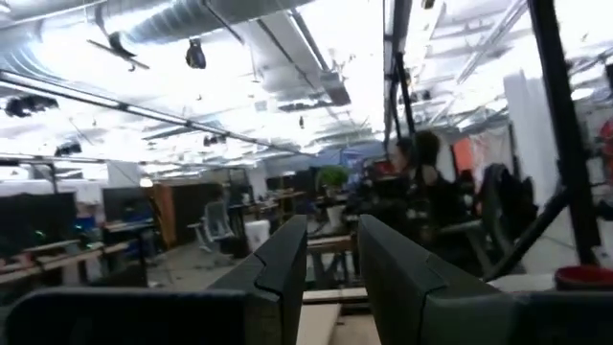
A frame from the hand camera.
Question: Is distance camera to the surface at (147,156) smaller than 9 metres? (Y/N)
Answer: Y

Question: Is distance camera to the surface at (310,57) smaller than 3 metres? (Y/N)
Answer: N

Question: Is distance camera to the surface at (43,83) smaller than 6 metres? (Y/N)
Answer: Y

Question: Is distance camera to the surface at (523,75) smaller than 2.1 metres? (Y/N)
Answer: N

